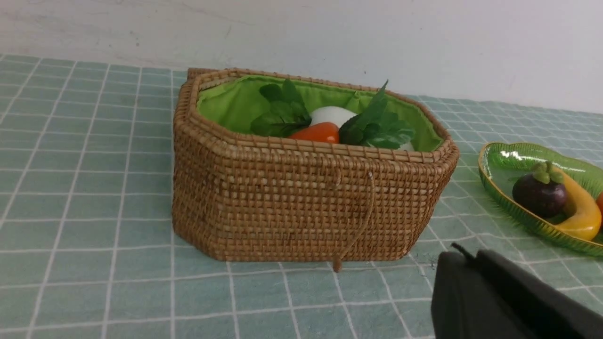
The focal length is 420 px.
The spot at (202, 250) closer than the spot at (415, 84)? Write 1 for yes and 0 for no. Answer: 1
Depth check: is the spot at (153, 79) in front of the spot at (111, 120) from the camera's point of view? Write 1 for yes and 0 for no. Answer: 0
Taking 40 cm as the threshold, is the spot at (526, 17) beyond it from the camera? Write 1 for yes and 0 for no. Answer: 1
